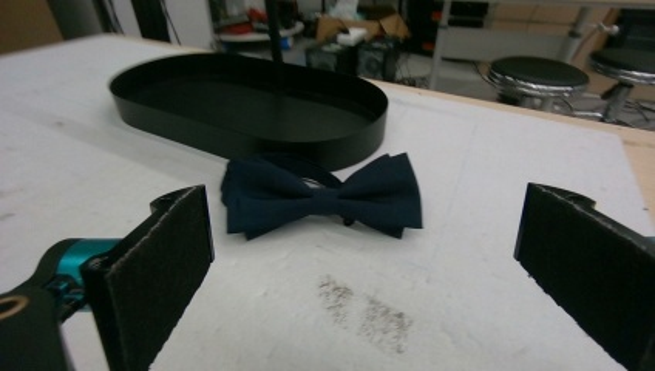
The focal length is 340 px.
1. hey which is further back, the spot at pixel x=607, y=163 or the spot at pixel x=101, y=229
the spot at pixel x=607, y=163
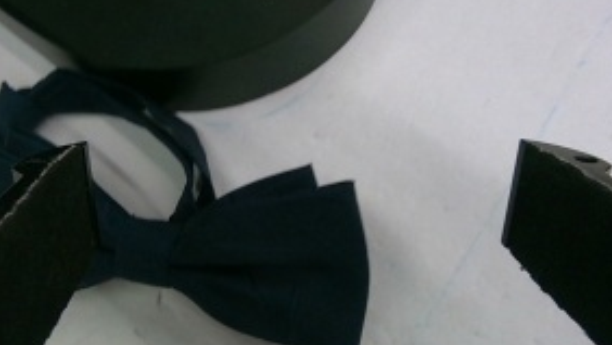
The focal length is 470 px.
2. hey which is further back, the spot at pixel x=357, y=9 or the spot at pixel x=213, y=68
the spot at pixel x=357, y=9
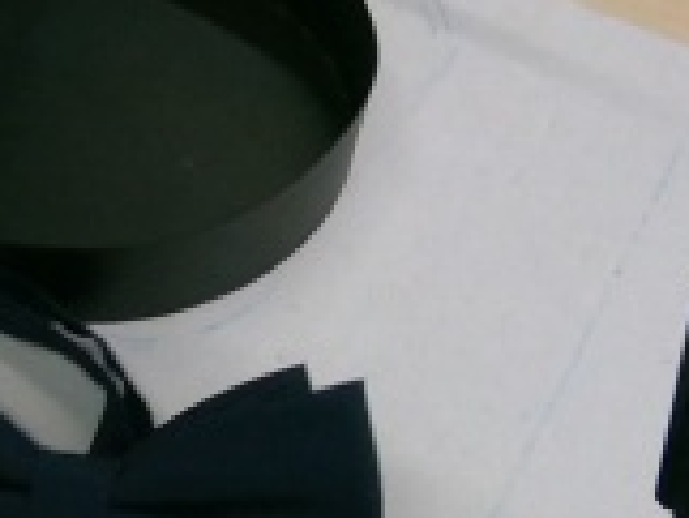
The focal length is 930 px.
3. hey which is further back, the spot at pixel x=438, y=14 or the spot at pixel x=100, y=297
the spot at pixel x=438, y=14
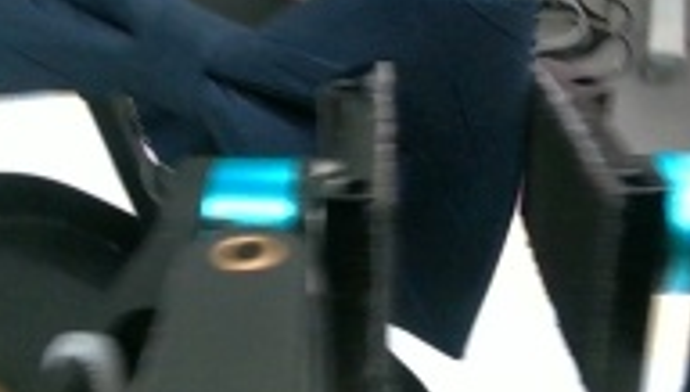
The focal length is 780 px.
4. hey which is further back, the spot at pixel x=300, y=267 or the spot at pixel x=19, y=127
the spot at pixel x=19, y=127
